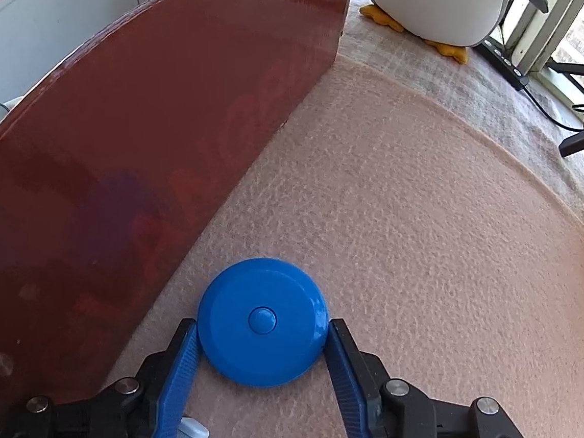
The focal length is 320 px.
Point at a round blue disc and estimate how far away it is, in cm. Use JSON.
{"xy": [261, 315], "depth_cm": 11.0}
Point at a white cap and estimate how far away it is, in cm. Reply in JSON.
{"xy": [190, 437], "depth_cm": 10.0}
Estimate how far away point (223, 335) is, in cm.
10.9
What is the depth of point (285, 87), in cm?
13.5
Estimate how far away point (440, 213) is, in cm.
14.8
